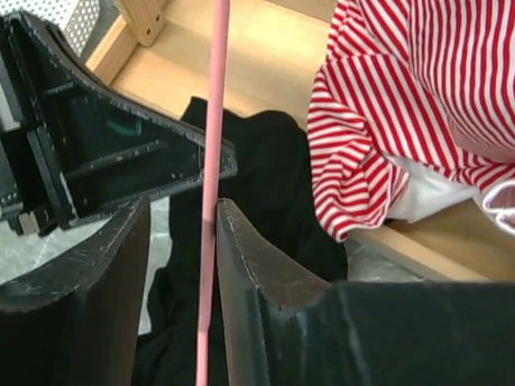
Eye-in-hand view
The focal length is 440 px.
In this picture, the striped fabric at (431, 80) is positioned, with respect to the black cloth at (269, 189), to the right.
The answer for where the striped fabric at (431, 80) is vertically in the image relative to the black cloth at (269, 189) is up.
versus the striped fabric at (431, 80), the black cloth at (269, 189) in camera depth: farther
